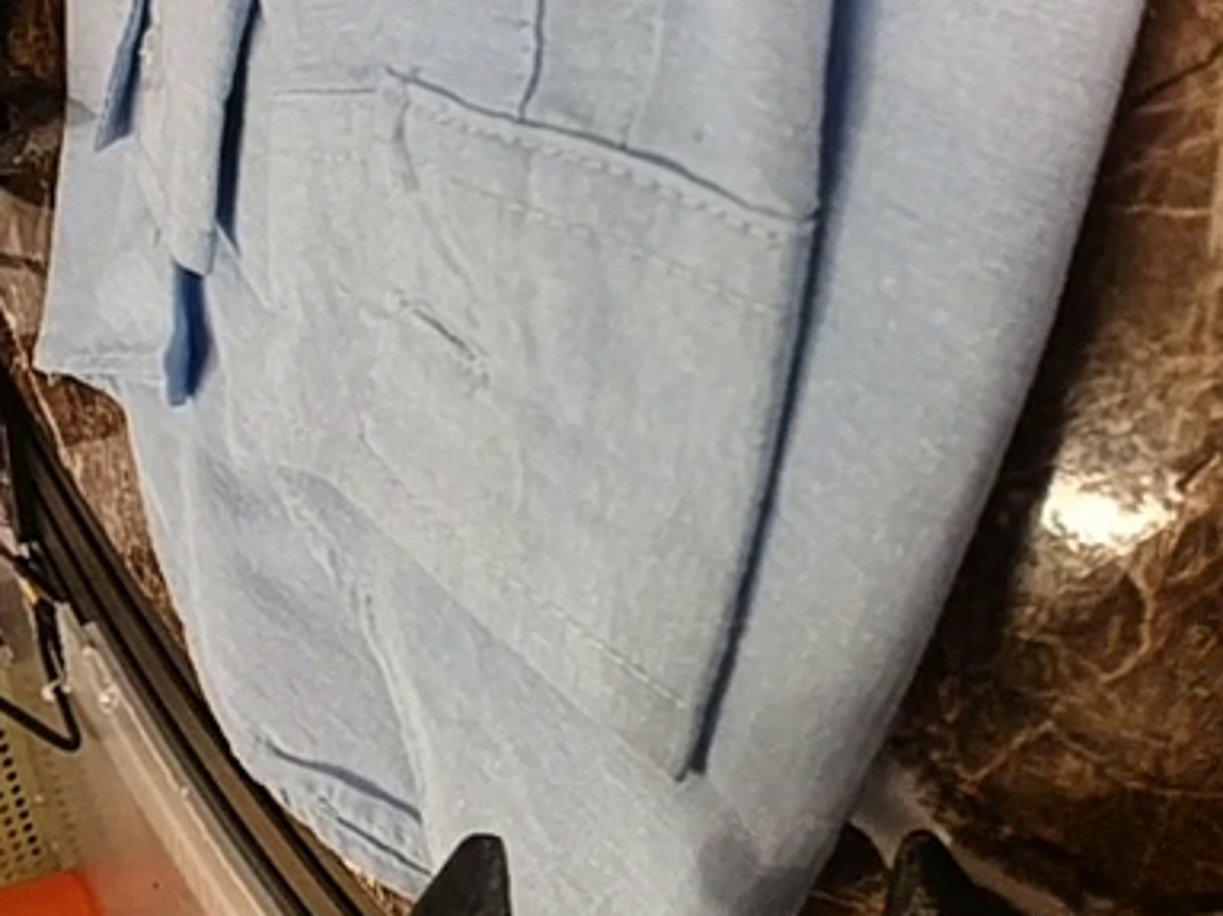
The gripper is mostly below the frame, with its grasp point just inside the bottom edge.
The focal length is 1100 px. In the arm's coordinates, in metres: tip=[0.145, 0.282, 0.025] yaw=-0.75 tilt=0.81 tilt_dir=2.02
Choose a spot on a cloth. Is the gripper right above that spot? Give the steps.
Cloth: pixel (592, 100)
Spot straight below the gripper: (771, 836)
Offset right in the image ≈ -0.023 m
Offset up in the image ≈ 0.070 m
Image right, in the arm's axes = (cos(yaw), sin(yaw)) = (cos(-0.75), sin(-0.75)) = (0.732, -0.682)
Image up, in the arm's axes = (-sin(yaw), cos(yaw)) = (0.682, 0.732)
Move = offset right * image right + offset up * image up = -0.023 * (0.732, -0.682) + 0.070 * (0.682, 0.732) = (0.031, 0.067) m
New position = tip + move = (0.145, 0.282) + (0.031, 0.067) = (0.176, 0.349) m
Distance to move = sqrt(0.031^2 + 0.067^2) = 0.074 m
Lined up (within 0.02 m)? 0.074 >= 0.02, so no
